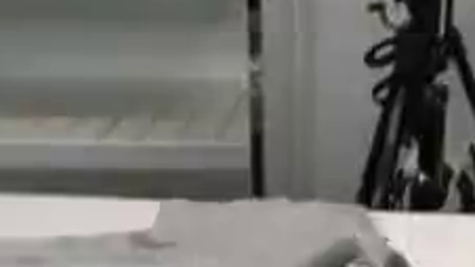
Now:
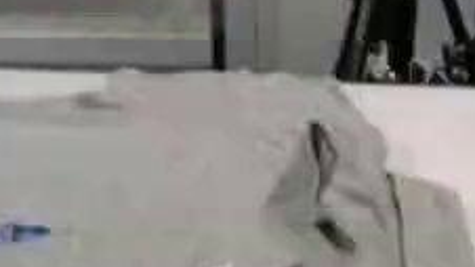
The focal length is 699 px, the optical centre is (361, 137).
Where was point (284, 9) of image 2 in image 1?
[318, 102]
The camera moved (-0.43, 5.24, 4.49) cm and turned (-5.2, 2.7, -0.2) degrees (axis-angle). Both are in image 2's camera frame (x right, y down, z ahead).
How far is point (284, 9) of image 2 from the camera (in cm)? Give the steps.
Same point in image 1: (318, 102)
Lens distortion: small
Corrected for the turn = (318, 102) rotated by (5.2, -2.7, 0.2) degrees = (285, 37)
Parallax in y = 37 - 9 = 28 px
Pixels from centre = 37 - 137 = -100 px
Depth = (focal length * move down - pixels from centre * move ahead) / parallax = (699 * 5.24 - (-100) * 4.49) / 28 = (3662.76 - (-449)) / 28 = 4111.76 / 28 = 146.8 cm
